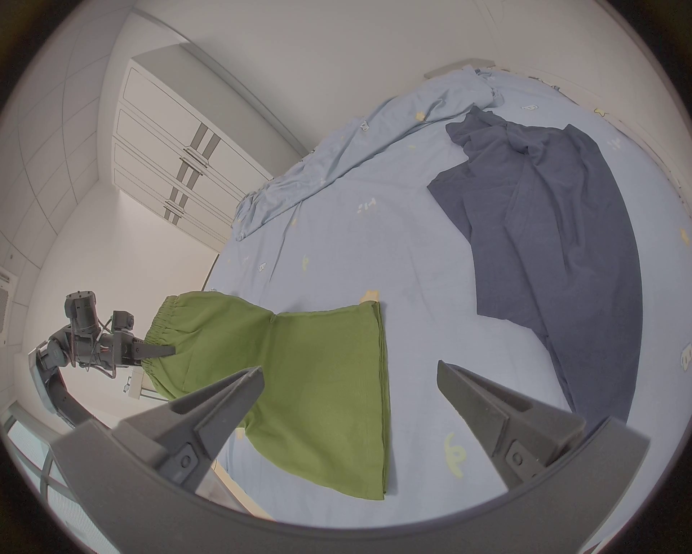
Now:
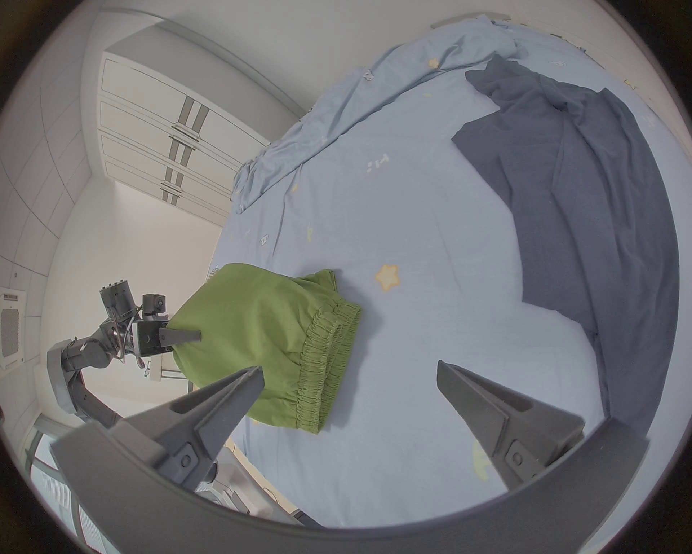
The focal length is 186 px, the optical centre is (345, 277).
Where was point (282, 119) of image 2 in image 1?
[286, 157]
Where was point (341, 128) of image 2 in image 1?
[338, 172]
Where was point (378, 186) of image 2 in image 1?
[365, 225]
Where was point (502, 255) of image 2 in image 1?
[461, 279]
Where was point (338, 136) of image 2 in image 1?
[335, 179]
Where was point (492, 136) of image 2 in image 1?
[459, 183]
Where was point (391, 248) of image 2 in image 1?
[373, 276]
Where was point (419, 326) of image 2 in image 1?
[394, 338]
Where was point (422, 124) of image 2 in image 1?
[405, 173]
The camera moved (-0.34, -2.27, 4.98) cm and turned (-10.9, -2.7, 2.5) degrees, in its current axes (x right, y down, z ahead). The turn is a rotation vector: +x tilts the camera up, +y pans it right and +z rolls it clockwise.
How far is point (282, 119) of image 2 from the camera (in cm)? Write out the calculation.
Match in image 1: (286, 157)
Lens distortion: too large to triangulate
Depth by eye ≈ 110.9 cm
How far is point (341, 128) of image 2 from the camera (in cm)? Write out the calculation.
Match in image 1: (338, 172)
Lens distortion: too large to triangulate
Depth by eye ≈ 45.3 cm
